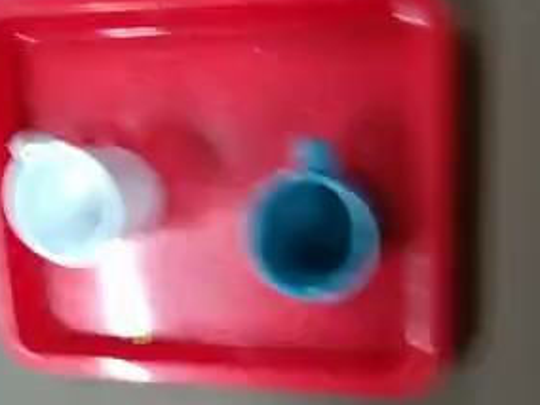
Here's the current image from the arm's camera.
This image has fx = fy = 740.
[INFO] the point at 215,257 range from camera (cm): 52.9
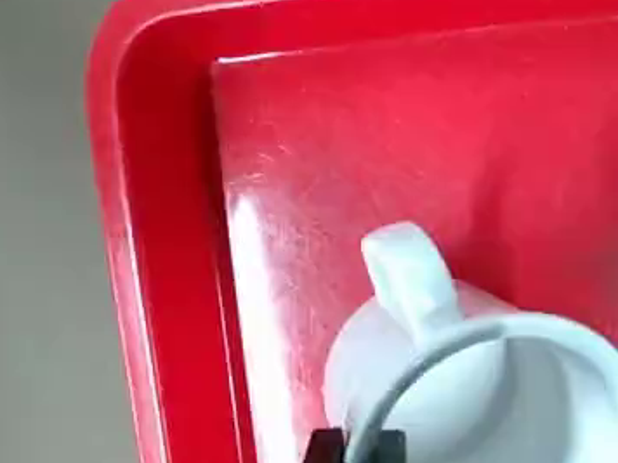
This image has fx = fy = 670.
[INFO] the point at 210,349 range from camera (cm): 25.3
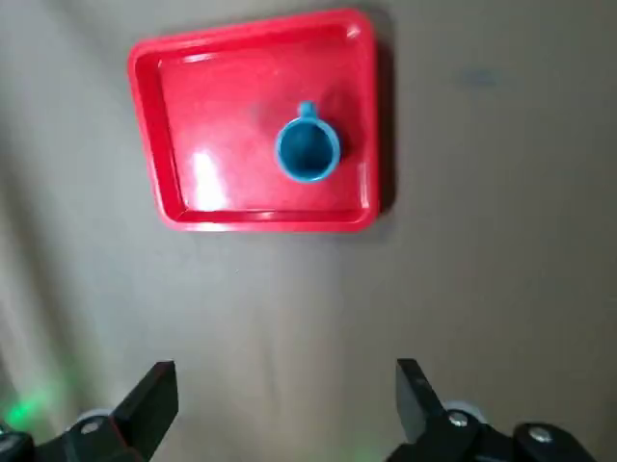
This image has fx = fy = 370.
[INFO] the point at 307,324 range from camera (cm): 60.1
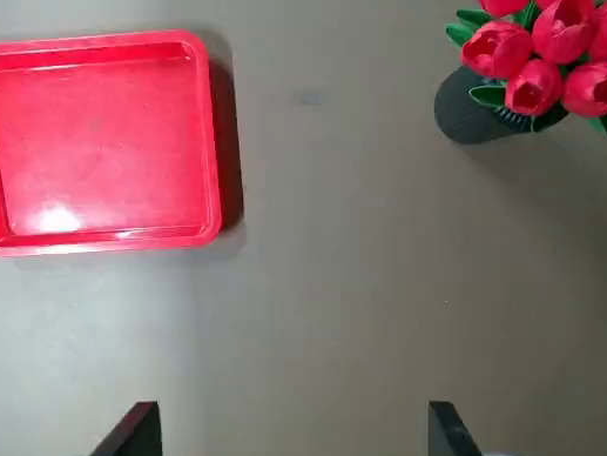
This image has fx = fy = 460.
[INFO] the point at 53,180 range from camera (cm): 62.3
